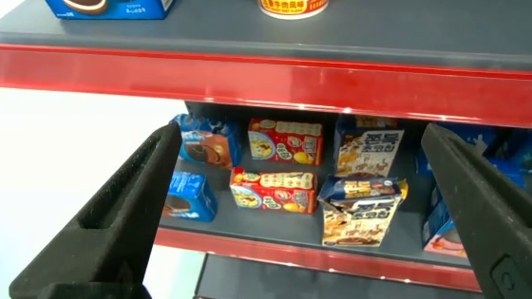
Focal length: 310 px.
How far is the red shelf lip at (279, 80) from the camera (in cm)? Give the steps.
Physical span ≈ 3.8 cm
Endpoints: (278, 107), (281, 59)
Span in the image = √((281 - 278)² + (107 - 59)²) = 48 px
Distance from the camera = focal length · physical span / span in the image = 310 · 3.8 / 48 = 24.5 cm
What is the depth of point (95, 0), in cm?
26.3
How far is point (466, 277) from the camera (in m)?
0.508
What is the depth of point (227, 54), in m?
0.238
